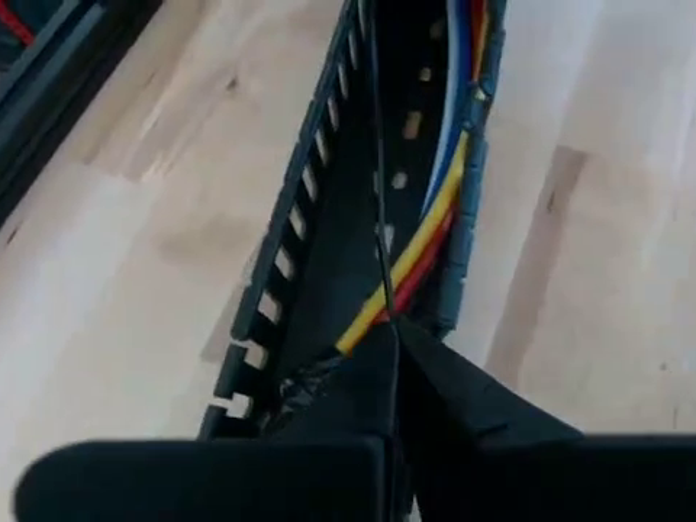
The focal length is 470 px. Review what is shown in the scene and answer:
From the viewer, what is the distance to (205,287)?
0.145 metres

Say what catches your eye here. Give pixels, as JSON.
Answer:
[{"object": "thin black strand", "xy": [382, 218]}, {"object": "cables", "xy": [438, 206]}]

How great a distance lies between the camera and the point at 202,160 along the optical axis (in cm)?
15.8

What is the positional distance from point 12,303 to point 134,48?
99mm

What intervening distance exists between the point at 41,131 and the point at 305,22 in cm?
10.2

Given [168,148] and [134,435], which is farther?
[168,148]

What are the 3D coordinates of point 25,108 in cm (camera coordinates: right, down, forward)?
(-11.3, -5.3, 16.6)

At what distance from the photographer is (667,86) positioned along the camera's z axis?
0.154 m

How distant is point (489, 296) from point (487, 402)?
7.5 centimetres

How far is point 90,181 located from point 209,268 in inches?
2.09

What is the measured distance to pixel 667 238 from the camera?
139mm

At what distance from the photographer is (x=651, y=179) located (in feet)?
0.475

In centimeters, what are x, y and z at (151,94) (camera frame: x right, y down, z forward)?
(-6.9, -5.9, 16.7)

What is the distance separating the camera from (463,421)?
63 millimetres

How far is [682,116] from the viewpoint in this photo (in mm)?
151

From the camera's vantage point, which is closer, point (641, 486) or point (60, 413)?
point (641, 486)

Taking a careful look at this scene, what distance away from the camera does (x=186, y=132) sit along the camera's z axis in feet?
0.531

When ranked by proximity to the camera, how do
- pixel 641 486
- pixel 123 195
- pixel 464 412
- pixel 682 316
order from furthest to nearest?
pixel 123 195, pixel 682 316, pixel 464 412, pixel 641 486
